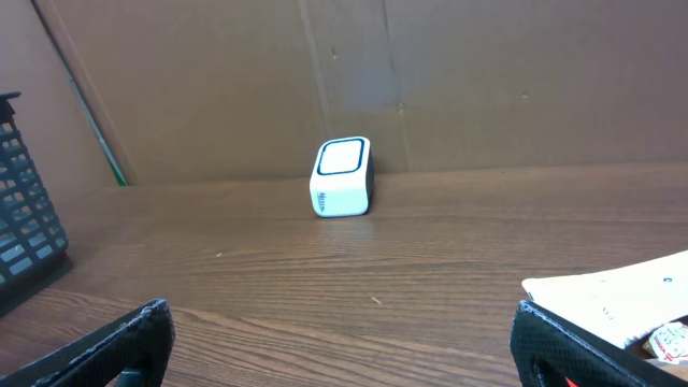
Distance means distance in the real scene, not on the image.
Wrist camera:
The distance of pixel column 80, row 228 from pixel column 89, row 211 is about 109 millimeters.
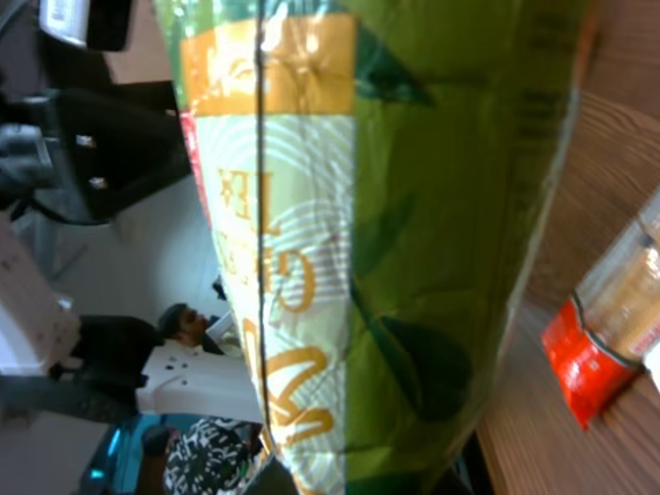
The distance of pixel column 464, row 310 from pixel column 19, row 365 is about 471 millimeters.
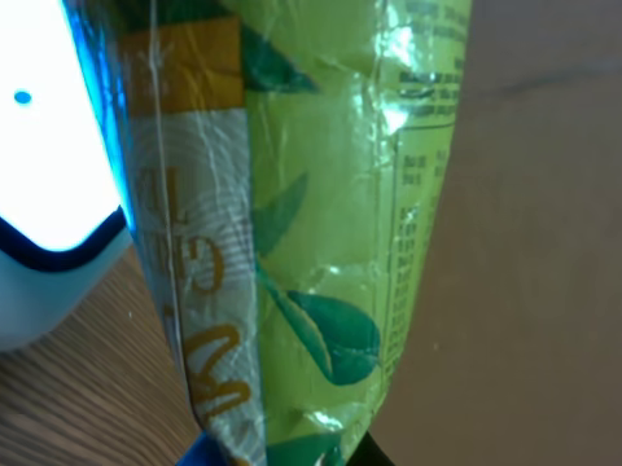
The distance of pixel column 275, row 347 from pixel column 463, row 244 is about 205 millimeters.
